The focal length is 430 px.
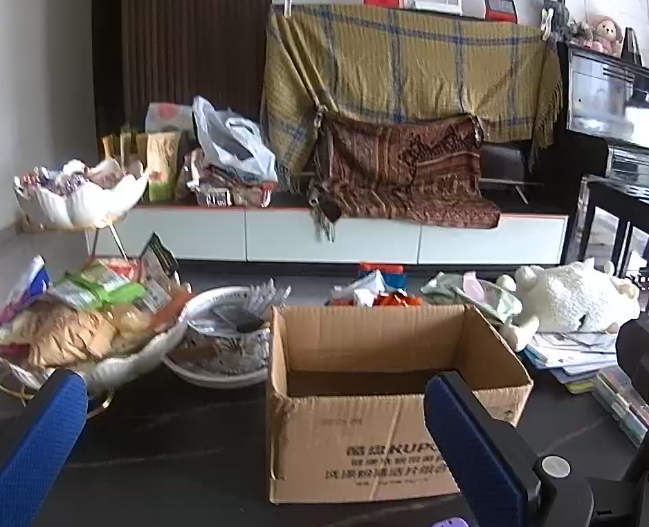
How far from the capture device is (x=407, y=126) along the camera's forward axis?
1646 millimetres

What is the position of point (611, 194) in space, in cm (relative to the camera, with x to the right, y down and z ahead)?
(150.9, -33.4, 183.1)

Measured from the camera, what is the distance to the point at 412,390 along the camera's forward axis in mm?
467

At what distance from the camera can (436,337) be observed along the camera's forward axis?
18.78 inches

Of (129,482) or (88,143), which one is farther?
(88,143)

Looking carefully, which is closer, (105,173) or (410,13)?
(105,173)

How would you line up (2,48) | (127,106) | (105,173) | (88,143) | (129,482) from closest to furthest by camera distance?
(129,482) < (105,173) < (127,106) < (2,48) < (88,143)

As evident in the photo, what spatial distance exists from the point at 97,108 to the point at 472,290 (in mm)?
3957

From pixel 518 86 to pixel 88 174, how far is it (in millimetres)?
1709

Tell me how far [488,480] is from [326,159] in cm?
165.0

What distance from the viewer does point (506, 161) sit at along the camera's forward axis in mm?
1750

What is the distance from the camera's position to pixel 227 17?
159.8 cm

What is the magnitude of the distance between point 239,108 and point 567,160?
1.444 meters

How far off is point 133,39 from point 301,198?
1074mm

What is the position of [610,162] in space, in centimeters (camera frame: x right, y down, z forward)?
(113.1, -37.0, 135.9)

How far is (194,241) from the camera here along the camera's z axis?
5.101 feet

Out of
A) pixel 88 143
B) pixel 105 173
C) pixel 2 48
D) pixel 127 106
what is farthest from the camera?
pixel 88 143

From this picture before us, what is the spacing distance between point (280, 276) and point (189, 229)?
1.275 feet

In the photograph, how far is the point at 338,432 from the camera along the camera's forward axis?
341 mm

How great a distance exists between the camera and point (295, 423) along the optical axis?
1.091ft

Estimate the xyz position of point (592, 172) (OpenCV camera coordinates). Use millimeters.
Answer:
(1096, -347, 1450)

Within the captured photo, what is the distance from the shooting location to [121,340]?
46.0 centimetres
